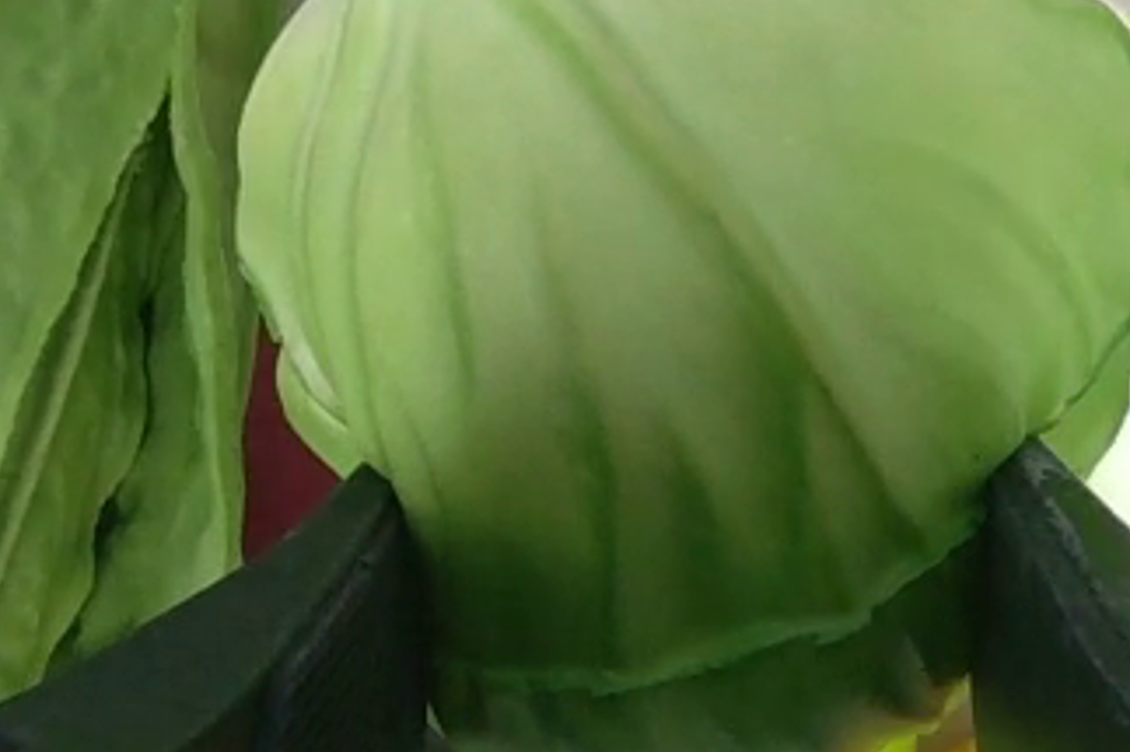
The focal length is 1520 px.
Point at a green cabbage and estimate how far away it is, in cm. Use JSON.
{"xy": [701, 194], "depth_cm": 11.7}
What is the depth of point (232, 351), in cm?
17.8
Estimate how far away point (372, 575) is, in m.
0.106
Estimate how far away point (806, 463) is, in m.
0.117
